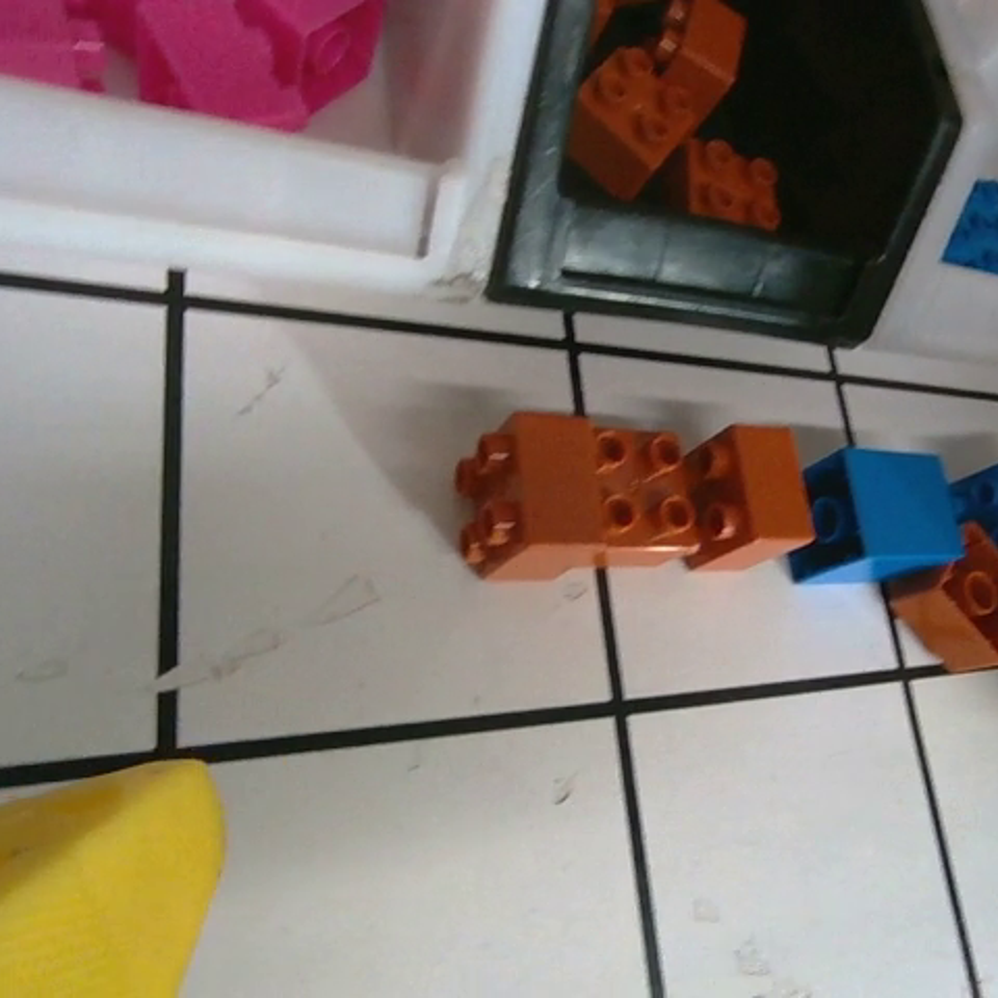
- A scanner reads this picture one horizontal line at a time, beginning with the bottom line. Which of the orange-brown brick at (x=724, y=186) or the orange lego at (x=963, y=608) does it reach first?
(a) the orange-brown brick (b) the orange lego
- (b)
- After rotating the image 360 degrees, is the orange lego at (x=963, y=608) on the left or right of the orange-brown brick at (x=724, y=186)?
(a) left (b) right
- (b)
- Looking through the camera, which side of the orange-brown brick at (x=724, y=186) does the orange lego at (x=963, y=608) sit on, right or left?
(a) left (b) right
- (b)
